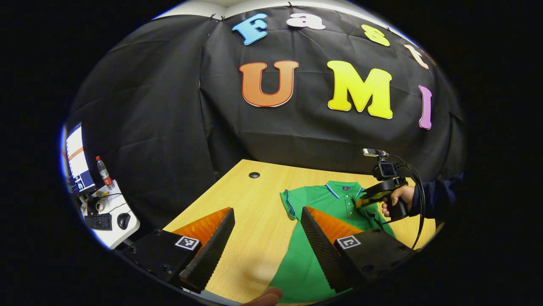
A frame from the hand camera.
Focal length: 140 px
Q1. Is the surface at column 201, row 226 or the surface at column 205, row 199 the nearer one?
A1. the surface at column 201, row 226

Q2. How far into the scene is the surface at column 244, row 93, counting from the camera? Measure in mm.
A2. 634 mm

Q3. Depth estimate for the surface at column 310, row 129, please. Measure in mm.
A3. 602 mm

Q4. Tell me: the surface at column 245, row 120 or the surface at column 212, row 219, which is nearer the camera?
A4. the surface at column 212, row 219

